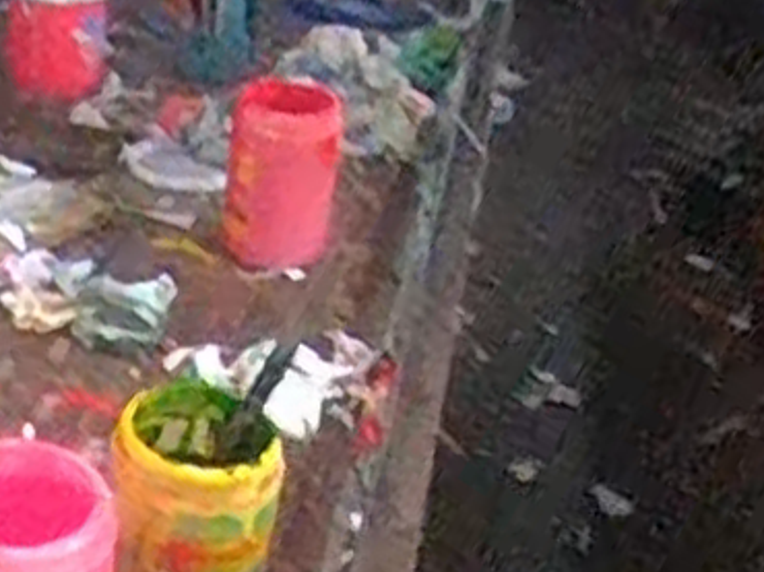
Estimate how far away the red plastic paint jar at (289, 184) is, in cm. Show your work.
Edge pixels: (291, 78), (274, 269)
True size ≈ 16.9 cm
Size in pixels = √((291 - 274)² + (269 - 78)²) = 192 px
Focal length ≈ 1390 px
Depth = focal length × true size / size in pixels = 1390 × 16.9 / 192 = 122.3 cm
